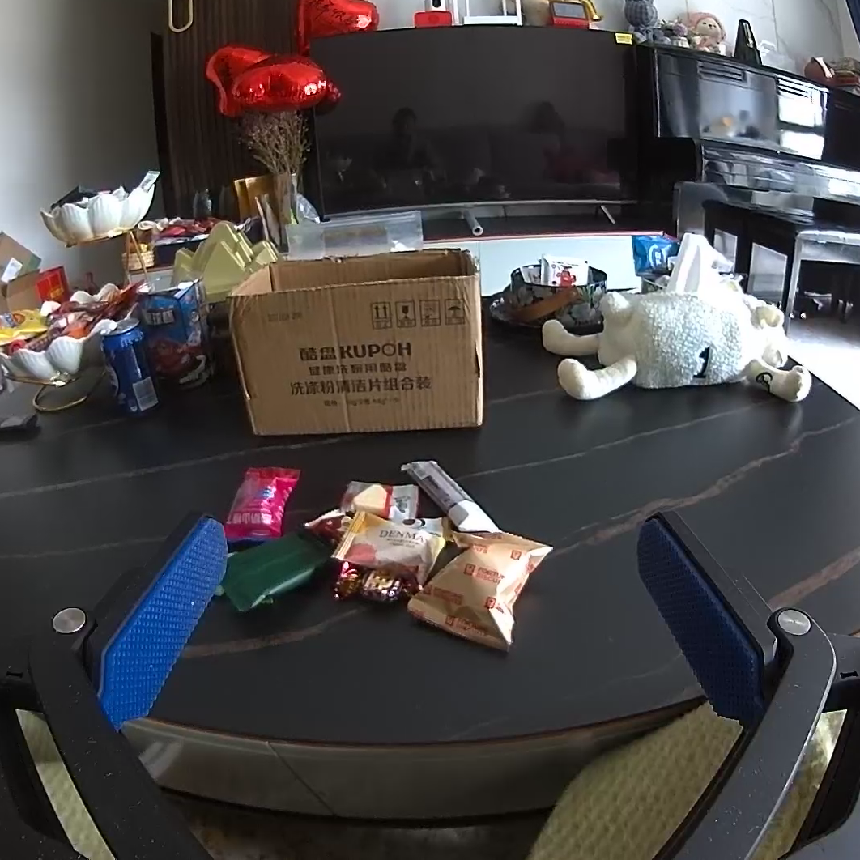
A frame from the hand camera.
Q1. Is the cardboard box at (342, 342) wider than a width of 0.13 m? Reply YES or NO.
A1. YES

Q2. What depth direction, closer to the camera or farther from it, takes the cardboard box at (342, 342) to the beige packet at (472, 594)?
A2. closer

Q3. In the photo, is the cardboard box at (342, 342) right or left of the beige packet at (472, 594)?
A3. left

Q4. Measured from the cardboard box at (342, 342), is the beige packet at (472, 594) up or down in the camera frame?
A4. down

